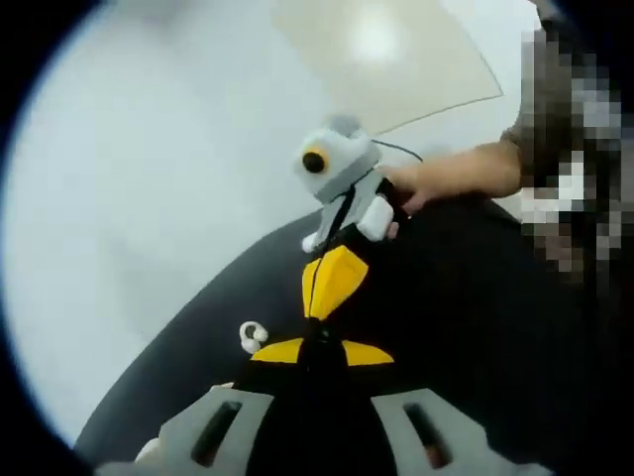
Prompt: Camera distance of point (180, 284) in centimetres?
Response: 49.5 cm

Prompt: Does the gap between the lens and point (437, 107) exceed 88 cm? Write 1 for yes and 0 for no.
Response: 0

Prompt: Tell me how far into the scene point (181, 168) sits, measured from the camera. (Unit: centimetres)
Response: 56.7 cm

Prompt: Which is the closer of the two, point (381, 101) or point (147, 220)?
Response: point (147, 220)

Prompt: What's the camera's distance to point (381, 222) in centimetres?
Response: 14.4 cm

